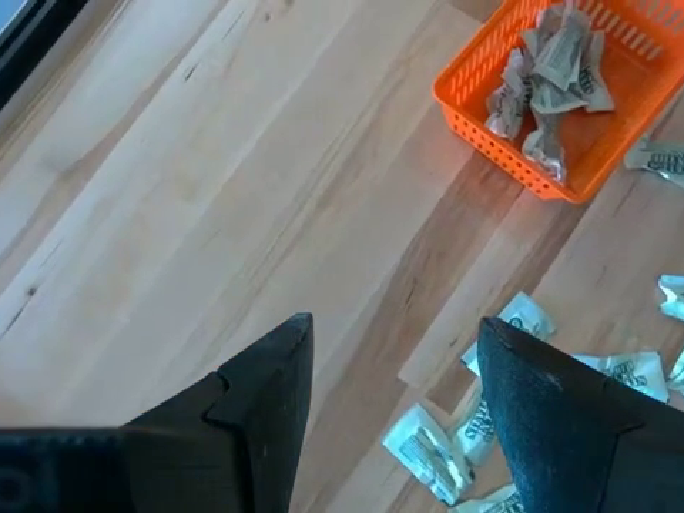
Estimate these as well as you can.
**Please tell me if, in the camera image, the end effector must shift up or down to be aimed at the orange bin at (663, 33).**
Up, toward the orange bin at (663, 33).

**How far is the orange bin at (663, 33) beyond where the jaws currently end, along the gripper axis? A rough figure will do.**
I'd say 0.24 metres.

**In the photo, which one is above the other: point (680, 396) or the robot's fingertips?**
The robot's fingertips appear above point (680, 396) in the photo.

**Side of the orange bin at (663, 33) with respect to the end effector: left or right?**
Looks like right.

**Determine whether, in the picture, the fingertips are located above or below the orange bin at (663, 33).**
In the picture, the fingertips are below the orange bin at (663, 33).

